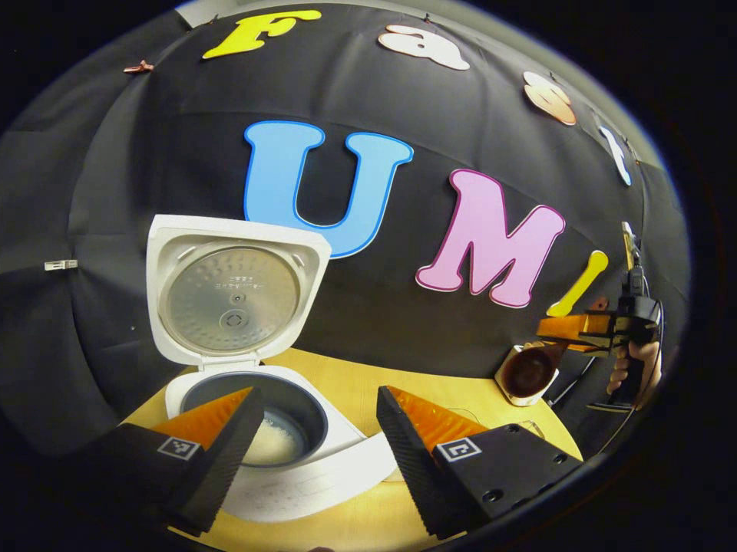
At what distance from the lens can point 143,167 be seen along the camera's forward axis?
14.39 inches

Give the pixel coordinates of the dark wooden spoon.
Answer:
[529,372]

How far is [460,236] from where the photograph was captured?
1.663ft

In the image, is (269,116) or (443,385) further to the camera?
(443,385)

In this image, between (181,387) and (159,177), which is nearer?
(181,387)

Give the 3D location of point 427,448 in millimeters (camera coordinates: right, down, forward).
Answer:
(28, 76, 73)

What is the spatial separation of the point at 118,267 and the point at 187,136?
17.07 inches

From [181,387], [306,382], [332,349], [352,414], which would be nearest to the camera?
[181,387]

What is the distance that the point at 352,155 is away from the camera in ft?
1.405

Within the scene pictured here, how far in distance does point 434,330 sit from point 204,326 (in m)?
0.537

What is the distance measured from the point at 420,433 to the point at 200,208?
588mm

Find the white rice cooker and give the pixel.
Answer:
[291,476]

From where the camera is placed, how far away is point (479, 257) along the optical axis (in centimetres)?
53.0

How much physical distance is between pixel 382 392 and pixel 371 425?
0.443 metres

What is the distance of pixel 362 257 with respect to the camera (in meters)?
0.521

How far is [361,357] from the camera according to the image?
667 mm

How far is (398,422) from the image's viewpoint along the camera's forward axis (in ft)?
0.332

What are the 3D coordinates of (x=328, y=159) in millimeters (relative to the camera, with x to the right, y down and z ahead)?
(-69, -261, 428)

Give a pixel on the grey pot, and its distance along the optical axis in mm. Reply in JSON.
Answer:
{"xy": [279, 440], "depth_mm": 303}

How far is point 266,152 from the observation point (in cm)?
40.7
